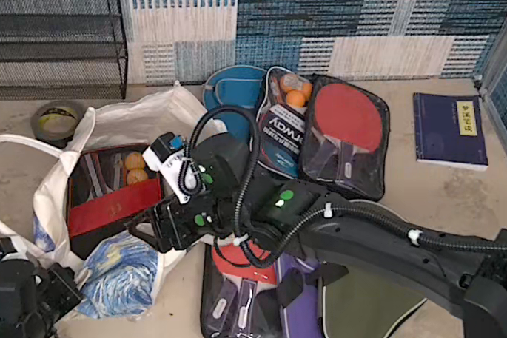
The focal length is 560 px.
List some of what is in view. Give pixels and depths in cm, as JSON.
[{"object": "olive green paddle case", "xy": [361, 309], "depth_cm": 85.5}, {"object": "clear ping pong set case", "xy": [288, 105], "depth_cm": 112.3}, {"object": "canvas tote bag starry print", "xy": [129, 278], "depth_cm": 84.4}, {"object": "red paddle mesh case", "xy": [346, 140], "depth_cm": 107.1}, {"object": "black red paddle case", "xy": [108, 186], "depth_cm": 102.9}, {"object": "blue ping pong paddle case", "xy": [234, 94], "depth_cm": 115.1}]
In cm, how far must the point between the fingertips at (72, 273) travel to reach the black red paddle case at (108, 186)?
18.4
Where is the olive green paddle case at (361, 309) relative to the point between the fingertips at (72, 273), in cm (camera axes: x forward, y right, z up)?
-4.8, 45.2, -4.4
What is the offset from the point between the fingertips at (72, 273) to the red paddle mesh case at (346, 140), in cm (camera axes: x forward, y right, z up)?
16.7, 48.5, 21.5
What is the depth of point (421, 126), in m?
1.147
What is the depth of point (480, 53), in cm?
121.6
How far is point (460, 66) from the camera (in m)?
1.240
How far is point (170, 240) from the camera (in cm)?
72.4
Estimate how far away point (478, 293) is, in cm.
46.9
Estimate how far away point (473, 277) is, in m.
0.485
